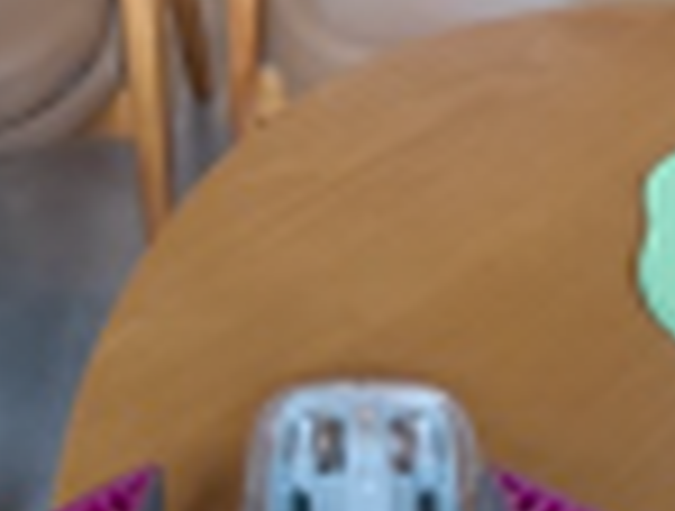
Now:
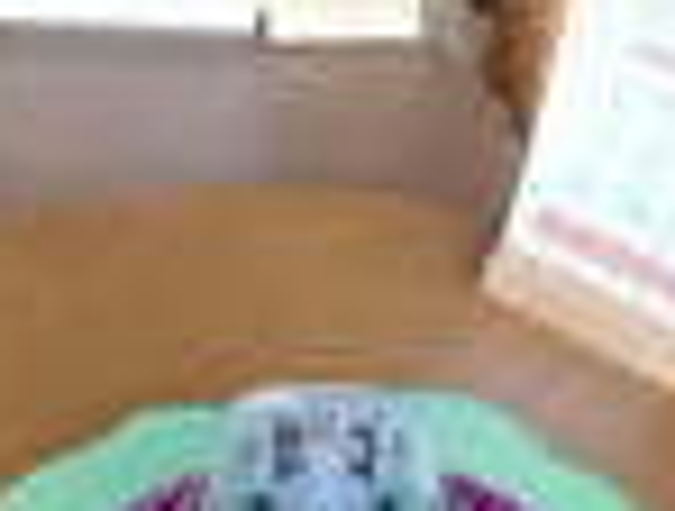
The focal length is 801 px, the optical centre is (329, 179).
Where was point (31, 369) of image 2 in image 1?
[613, 102]
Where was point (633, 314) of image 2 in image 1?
out of view
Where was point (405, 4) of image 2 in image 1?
out of view
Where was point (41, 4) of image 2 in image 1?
out of view
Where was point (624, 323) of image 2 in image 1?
out of view
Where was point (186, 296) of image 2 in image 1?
out of view
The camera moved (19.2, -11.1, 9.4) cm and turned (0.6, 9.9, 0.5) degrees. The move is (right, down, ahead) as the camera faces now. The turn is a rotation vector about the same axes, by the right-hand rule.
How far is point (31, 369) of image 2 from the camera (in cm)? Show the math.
In image 1: (613, 102)
Lens distortion: too large to triangulate
Estimated depth: about 29.9 cm
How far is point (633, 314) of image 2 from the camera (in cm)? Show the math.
In image 1: out of view, so can't triangulate
Estimated depth: about 33.6 cm
